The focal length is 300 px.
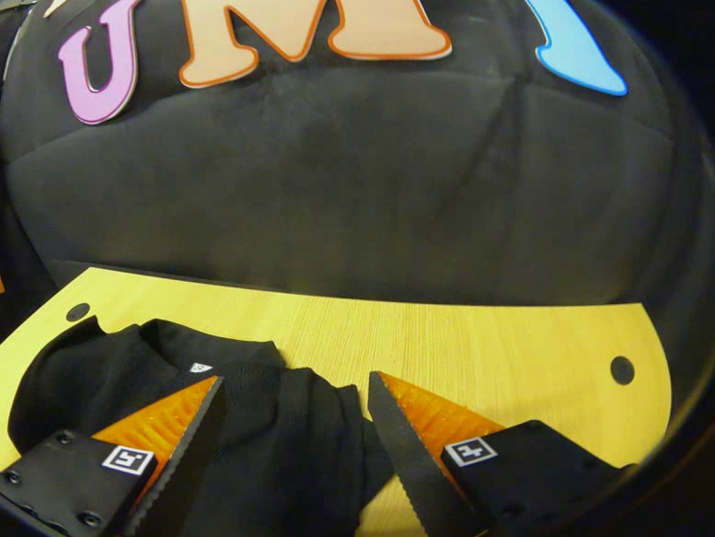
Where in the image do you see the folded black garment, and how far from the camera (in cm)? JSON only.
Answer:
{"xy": [259, 437], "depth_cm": 18.6}

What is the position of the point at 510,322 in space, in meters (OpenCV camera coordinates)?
(0.190, 0.070, 0.334)

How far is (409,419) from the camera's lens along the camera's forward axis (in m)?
0.102

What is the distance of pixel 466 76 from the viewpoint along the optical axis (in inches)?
10.73

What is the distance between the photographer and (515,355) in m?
0.289

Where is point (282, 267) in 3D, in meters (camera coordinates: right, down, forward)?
(-0.106, -0.003, 0.427)

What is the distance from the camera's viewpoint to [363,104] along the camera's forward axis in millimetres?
305

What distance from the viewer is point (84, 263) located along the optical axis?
48.4 cm

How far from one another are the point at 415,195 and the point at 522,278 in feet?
0.667

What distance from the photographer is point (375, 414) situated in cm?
13.0

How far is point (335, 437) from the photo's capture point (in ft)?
0.674

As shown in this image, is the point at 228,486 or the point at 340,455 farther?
the point at 340,455

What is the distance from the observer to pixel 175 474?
0.187 feet

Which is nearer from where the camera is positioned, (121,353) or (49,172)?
(121,353)

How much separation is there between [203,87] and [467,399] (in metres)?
0.502

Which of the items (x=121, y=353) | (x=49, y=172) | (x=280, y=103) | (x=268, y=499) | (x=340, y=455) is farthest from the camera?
(x=49, y=172)

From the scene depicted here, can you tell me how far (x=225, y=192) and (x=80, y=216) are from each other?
1.222 ft

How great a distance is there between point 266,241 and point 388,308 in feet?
0.642
